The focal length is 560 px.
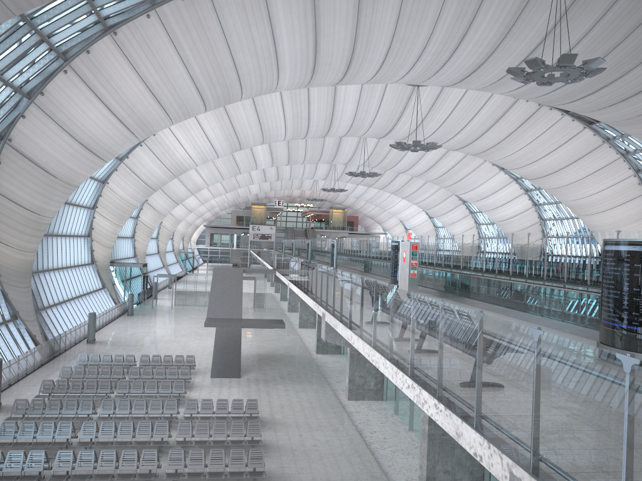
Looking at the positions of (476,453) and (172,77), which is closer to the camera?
(476,453)

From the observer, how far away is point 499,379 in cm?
456

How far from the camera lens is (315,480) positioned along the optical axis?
610 inches

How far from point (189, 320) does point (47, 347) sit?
1633 centimetres

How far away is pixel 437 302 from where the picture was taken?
19.8ft

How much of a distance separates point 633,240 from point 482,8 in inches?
867

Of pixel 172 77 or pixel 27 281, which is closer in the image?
pixel 172 77

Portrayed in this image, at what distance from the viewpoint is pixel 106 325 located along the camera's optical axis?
40.7m

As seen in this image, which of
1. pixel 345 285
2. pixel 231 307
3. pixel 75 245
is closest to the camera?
pixel 345 285

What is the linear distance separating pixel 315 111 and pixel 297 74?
14.9 m

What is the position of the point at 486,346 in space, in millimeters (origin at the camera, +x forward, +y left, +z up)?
(4824, -1439, -917)

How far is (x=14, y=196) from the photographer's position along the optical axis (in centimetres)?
2665

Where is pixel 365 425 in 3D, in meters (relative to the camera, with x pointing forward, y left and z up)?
(20.72, -1.67, -6.90)

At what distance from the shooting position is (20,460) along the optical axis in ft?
48.1

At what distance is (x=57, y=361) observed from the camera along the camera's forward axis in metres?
28.5

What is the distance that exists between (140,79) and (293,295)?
12503 mm

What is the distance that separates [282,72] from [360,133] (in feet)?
72.2

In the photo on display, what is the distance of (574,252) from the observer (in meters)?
14.1

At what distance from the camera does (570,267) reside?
46.6 ft

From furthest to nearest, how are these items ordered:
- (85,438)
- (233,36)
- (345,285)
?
1. (233,36)
2. (85,438)
3. (345,285)

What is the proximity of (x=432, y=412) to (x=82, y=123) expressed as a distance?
2496 centimetres

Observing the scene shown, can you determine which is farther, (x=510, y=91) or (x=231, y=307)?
(x=510, y=91)

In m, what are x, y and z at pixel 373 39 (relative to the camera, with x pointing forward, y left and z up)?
(28.10, -2.68, 10.16)
